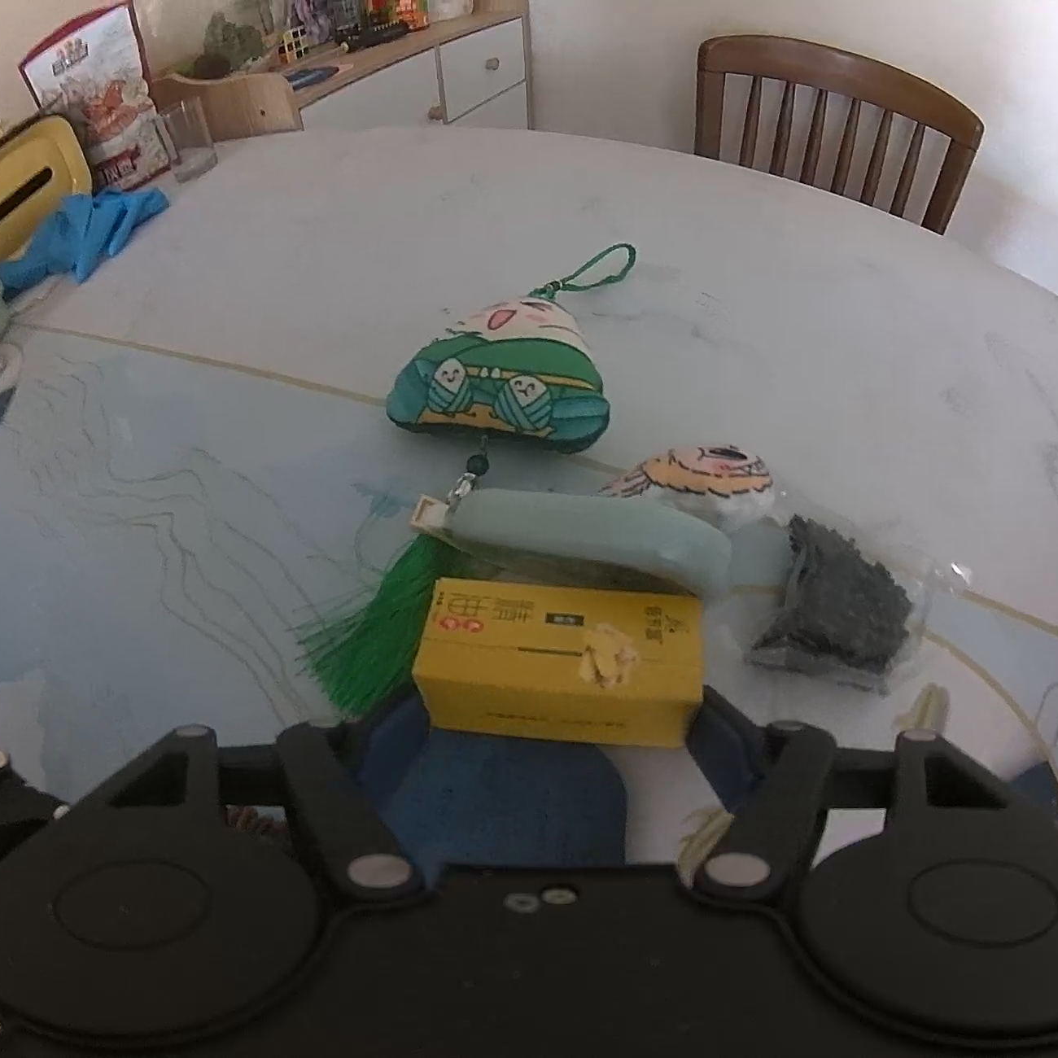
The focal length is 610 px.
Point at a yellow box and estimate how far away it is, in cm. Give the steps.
Location: (513, 659)
Endpoints: (419, 653), (703, 674)
Apparent size = sqrt((703 - 419)^2 + (674 - 653)^2) = 285 px
Actual size: about 6.3 cm
Distance = focal length * actual size / apparent size = 610 * 6.3 / 285 = 13.5 cm
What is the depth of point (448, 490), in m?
0.213
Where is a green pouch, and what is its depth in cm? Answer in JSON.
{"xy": [513, 369], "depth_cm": 19.1}
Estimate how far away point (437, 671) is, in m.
0.129
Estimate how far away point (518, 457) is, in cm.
21.8
